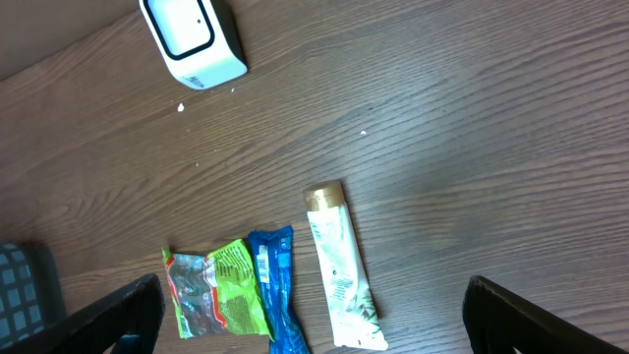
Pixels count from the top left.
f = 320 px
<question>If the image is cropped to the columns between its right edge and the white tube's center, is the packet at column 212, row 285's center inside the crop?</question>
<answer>no</answer>
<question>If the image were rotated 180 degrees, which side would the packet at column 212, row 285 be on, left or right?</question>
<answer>right</answer>
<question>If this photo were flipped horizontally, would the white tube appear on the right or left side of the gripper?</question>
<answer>left</answer>
